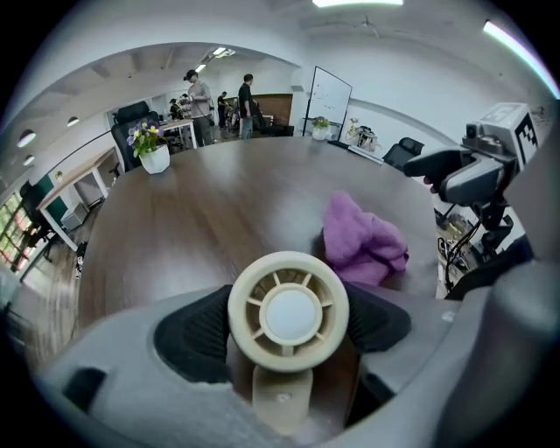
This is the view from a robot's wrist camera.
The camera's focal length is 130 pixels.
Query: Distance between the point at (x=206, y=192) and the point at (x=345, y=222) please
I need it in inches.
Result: About 10.0 in
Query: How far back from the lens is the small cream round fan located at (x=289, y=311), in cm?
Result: About 6.4 cm
